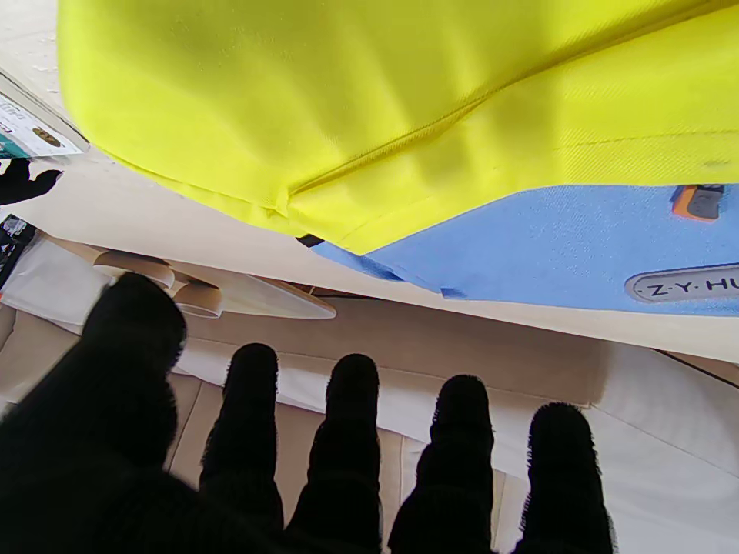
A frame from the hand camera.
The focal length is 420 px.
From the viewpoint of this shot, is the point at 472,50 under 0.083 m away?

No.

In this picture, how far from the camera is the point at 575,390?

About 0.495 m.

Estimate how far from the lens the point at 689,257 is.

About 0.199 m.

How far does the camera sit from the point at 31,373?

About 0.818 m.

